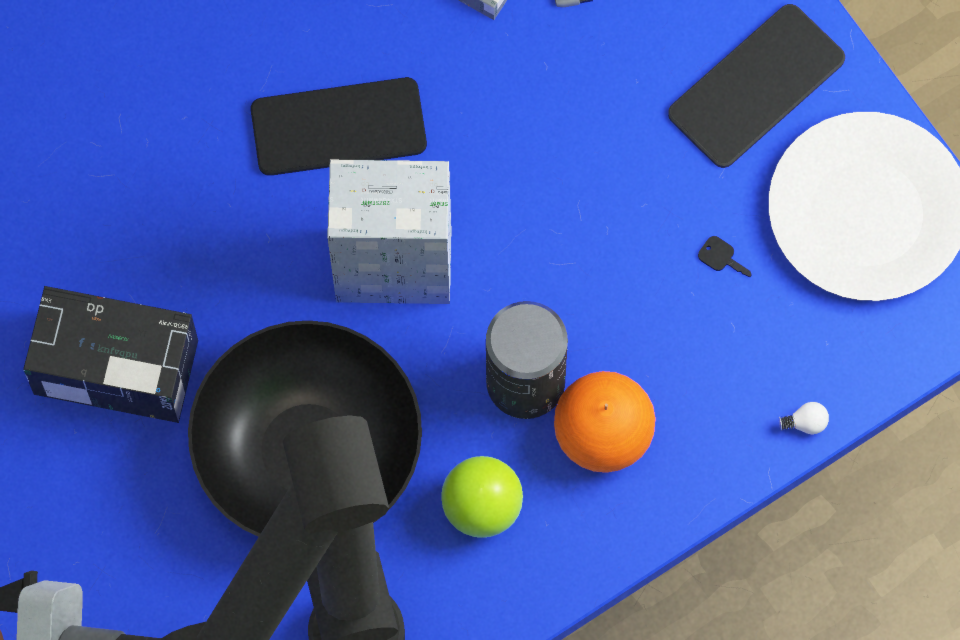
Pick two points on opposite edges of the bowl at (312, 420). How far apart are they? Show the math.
Physical span ≈ 19.0 cm
Endpoints: (189, 447), (416, 398)
Span in pixels = √((416 - 189)² + (447 - 398)²) = 232 px
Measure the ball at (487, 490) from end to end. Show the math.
Physical span ≈ 6.6 cm
Endpoints: (453, 525), (510, 468)
Span in pixels = √((510 - 453)² + (525 - 468)²) = 81 px
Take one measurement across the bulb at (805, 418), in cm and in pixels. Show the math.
Physical span ≈ 4.1 cm
Endpoints: (778, 418), (828, 418)
Span in pixels = 828 - 778 = 50 px
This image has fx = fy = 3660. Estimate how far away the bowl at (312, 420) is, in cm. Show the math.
Depth = focal length · physical span / span in pixels = 3660 · 19.0 / 232 = 299.7 cm
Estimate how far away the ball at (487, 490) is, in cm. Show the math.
Depth = focal length · physical span / span in pixels = 3660 · 6.6 / 81 = 298.2 cm
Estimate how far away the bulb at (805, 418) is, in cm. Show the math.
Depth = focal length · physical span / span in pixels = 3660 · 4.1 / 50 = 300.1 cm
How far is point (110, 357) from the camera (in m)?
2.991
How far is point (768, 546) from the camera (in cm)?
372.4
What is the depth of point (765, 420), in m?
3.048
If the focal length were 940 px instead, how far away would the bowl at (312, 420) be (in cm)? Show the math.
Depth = focal length · physical span / span in pixels = 940 · 19.0 / 232 = 77.0 cm
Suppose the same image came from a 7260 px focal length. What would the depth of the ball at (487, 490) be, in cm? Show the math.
Depth = focal length · physical span / span in pixels = 7260 · 6.6 / 81 = 591.6 cm
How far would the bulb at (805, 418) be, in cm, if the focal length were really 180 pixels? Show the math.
Depth = focal length · physical span / span in pixels = 180 · 4.1 / 50 = 14.8 cm
